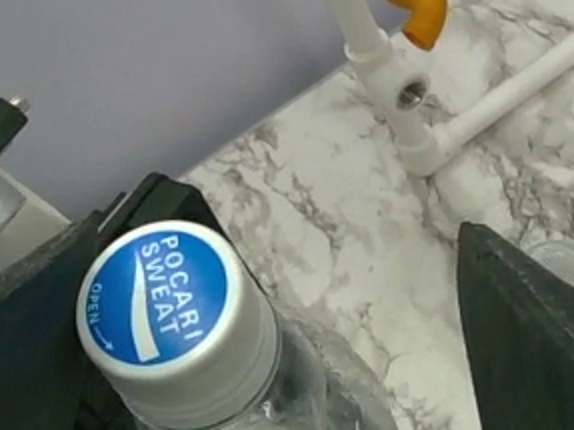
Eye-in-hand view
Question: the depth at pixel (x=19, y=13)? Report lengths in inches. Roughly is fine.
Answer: 26in

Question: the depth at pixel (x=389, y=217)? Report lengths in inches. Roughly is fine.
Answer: 28in

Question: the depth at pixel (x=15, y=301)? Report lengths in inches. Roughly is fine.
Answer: 4in

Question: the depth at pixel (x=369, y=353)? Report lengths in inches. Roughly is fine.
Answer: 25in

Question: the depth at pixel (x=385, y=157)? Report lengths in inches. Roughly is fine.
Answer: 29in

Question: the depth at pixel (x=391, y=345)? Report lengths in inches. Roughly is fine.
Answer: 25in

